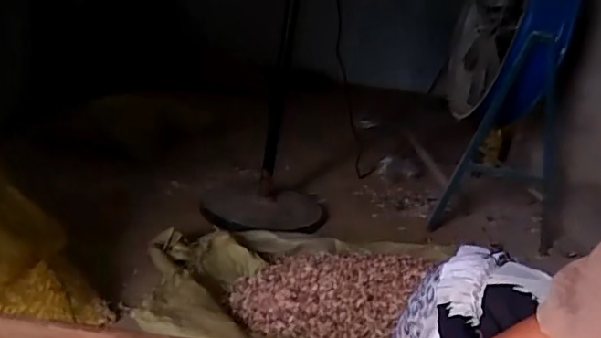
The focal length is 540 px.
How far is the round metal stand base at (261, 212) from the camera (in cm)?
150.8
